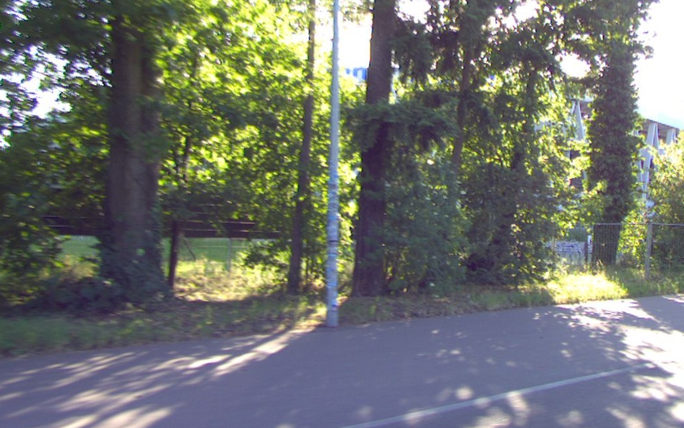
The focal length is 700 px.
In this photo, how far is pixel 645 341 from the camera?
10632 millimetres

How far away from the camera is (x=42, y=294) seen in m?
11.8

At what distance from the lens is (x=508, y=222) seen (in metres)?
18.3

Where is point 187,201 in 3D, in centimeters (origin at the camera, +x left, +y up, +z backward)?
(302, 24, -1386)

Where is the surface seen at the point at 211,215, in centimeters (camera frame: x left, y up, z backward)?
(262, -4, -1427)

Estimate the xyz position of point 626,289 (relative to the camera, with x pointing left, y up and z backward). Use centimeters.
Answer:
(-761, -193, -1828)

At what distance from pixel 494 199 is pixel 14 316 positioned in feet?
37.3

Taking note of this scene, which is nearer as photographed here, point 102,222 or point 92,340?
point 92,340

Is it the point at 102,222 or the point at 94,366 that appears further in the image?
the point at 102,222

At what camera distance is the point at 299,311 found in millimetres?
12503

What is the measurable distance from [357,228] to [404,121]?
2.59 meters

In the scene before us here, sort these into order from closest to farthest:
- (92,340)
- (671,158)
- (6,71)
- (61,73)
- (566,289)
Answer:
(92,340), (61,73), (6,71), (566,289), (671,158)

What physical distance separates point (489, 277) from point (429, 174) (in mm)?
5733

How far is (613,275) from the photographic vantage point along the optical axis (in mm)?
21840

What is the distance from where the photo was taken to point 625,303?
52.3 ft

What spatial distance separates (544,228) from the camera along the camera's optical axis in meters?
17.3

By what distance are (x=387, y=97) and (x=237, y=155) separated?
12.4 ft

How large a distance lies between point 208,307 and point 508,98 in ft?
30.3

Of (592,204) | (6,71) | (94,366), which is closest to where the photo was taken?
(94,366)

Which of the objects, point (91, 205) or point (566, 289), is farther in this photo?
point (566, 289)

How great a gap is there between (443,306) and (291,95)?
6045 mm

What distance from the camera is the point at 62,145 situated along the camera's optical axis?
13.9 metres

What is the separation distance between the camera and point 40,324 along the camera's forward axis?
964cm
